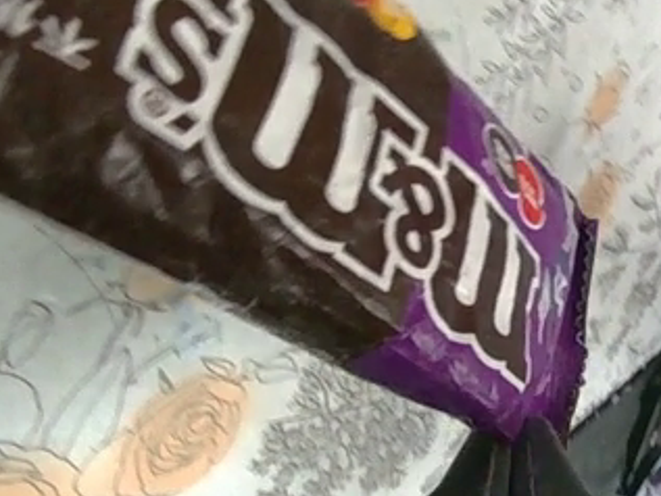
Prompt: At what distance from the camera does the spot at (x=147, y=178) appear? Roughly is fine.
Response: Looks like 0.09 m.

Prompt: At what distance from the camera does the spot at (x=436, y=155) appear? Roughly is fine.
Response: Looks like 0.11 m.

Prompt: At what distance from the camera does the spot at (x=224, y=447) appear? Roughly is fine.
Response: Looks like 0.18 m.

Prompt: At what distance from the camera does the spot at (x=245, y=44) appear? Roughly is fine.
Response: Looks like 0.09 m.

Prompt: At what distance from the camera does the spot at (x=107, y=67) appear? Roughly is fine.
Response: Looks like 0.08 m.

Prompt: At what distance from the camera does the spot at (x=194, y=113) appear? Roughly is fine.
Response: Looks like 0.09 m.

